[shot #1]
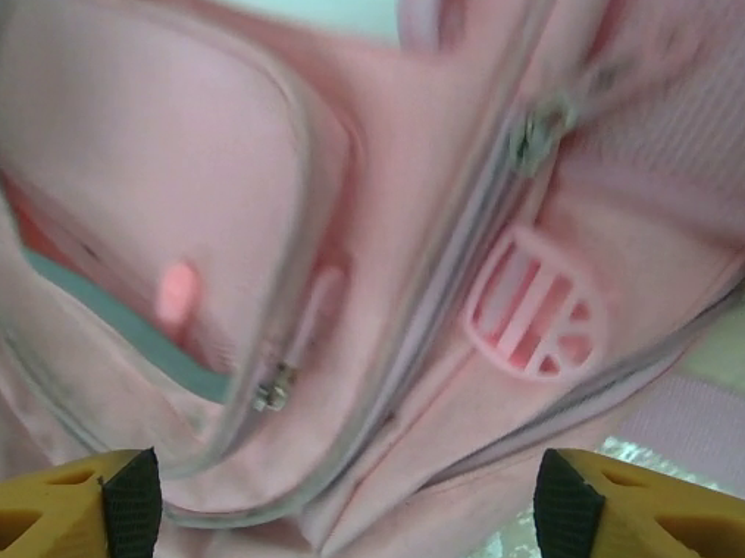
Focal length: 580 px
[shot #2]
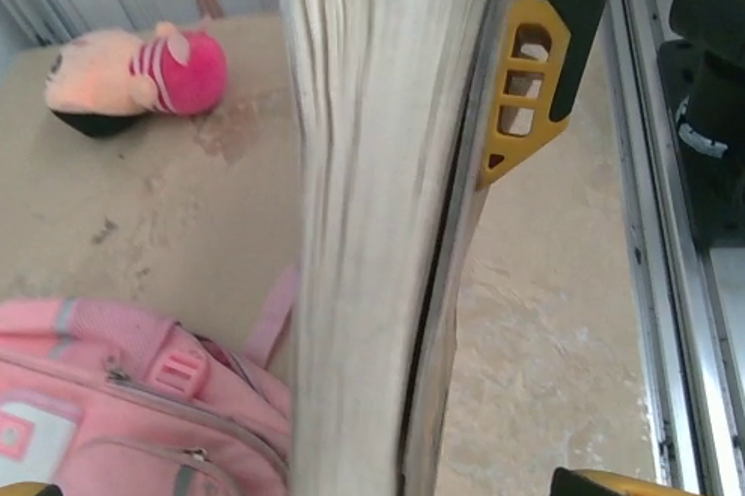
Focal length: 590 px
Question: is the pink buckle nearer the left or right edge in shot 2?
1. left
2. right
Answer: 1. left

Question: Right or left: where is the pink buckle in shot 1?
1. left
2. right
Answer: 2. right

